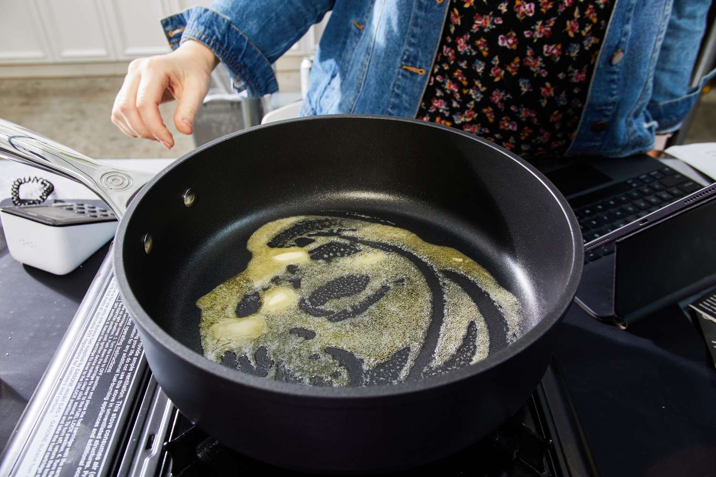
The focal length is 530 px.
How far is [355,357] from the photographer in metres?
0.48

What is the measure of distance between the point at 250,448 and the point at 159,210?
0.27 metres

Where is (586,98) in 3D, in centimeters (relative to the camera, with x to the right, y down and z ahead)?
(35, -21, 80)

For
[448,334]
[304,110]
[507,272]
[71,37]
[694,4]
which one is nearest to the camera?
[448,334]

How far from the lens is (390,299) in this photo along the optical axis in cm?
54

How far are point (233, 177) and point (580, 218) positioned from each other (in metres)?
0.45

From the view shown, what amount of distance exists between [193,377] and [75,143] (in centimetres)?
226

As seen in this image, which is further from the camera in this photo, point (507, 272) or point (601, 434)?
point (507, 272)

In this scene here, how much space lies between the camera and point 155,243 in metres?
0.54

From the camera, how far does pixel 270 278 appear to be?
0.57 m

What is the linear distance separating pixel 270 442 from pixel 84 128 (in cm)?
240

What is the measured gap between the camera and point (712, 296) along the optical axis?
1.97ft

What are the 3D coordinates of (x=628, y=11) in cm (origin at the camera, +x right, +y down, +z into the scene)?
(37, -31, 71)

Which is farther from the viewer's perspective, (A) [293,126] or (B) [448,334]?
(A) [293,126]

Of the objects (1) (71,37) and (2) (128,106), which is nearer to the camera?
(2) (128,106)

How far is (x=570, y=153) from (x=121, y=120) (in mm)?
657

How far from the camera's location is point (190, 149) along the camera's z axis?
221 cm

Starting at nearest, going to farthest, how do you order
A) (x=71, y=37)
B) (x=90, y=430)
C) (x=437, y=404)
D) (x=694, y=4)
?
1. (x=437, y=404)
2. (x=90, y=430)
3. (x=694, y=4)
4. (x=71, y=37)

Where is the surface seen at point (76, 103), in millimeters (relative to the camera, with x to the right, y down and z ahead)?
(-1362, -652, 2543)

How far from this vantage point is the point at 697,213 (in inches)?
21.0

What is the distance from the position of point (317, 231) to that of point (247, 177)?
11 centimetres

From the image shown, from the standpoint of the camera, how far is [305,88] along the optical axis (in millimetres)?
1190

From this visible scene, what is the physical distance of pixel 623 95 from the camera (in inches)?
31.6
